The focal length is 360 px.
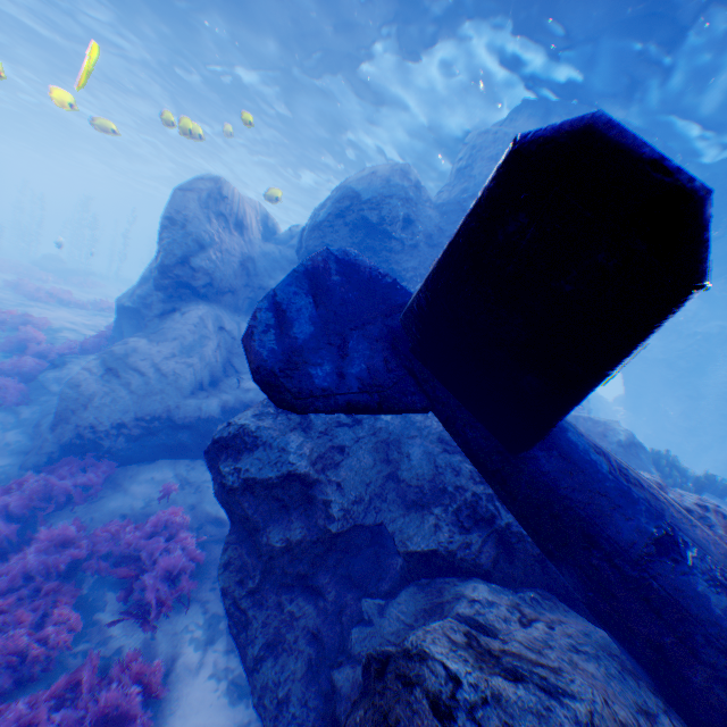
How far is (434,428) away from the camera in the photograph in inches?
227

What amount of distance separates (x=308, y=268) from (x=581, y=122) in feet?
9.72

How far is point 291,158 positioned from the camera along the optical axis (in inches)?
976

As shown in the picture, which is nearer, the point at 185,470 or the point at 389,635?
the point at 389,635

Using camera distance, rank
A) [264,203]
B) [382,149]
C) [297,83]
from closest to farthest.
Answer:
[297,83]
[382,149]
[264,203]

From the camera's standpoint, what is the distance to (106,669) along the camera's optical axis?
5.20 m

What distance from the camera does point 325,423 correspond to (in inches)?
215

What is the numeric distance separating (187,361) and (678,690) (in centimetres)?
970

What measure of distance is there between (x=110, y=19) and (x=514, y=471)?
23069 millimetres

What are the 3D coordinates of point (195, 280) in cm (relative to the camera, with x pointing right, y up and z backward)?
(-469, 234, -1018)

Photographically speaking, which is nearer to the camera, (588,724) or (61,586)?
(588,724)

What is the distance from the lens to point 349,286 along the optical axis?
12.8 ft

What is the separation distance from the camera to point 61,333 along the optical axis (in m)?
13.9

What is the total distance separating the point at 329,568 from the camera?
507cm

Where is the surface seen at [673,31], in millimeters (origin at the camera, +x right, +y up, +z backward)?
(7830, 8405, -9195)

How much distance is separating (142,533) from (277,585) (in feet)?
11.4

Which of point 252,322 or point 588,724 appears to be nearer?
point 588,724

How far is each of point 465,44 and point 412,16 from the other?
183 cm

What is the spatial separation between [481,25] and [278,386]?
13091 millimetres

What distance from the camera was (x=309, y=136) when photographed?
68.3 ft

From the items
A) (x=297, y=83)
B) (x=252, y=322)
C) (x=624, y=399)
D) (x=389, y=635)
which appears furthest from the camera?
(x=624, y=399)

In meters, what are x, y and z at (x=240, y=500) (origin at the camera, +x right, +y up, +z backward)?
(-1.59, -1.77, -4.69)

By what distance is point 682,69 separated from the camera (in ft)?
33.3
